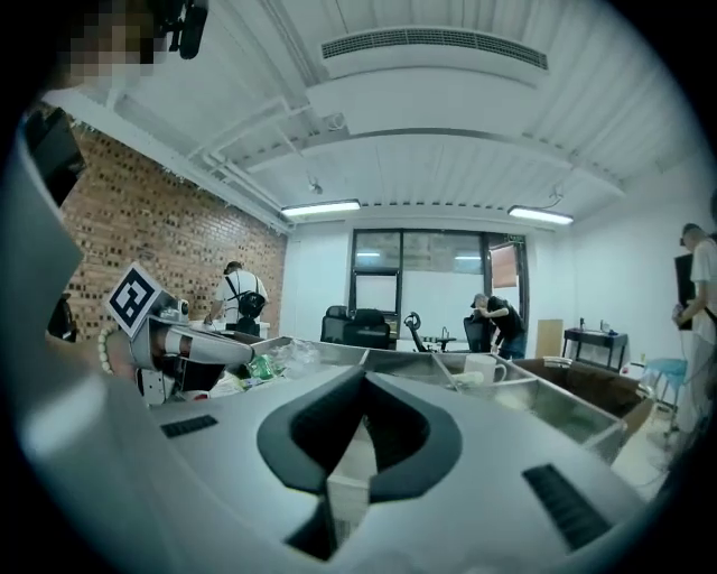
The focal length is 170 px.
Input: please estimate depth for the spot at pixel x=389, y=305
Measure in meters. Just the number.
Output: 3.04
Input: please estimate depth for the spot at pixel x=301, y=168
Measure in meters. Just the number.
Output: 1.90
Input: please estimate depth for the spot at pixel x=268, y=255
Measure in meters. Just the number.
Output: 2.78
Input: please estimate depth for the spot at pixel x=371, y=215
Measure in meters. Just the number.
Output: 2.82
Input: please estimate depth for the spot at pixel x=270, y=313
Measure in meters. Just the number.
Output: 2.90
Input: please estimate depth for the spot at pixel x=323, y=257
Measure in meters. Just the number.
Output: 3.08
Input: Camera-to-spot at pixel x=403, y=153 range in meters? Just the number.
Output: 1.58
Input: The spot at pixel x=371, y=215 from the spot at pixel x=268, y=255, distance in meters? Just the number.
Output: 1.97
